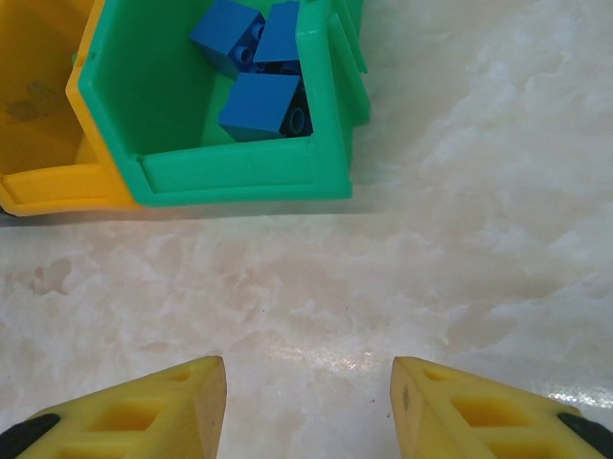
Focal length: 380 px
[INFO] farther object (the spot at pixel [163, 275] | the spot at pixel [385, 134]): the spot at pixel [163, 275]
[INFO] range to the green bin at pixel [240, 172]: 17.4 cm
[INFO] the spot at pixel [319, 331] camera distance: 17.7 cm
[INFO] viewer distance to the spot at pixel [182, 49]: 22.3 cm
[INFO] greater camera distance (the spot at pixel [62, 298], the spot at pixel [598, 53]): the spot at pixel [62, 298]
[INFO] dist the spot at pixel [385, 134] to the green bin at pixel [240, 172]: 7.8 cm
[INFO] 3D dist the spot at pixel [413, 337] to the spot at pixel [62, 298]: 23.3 cm
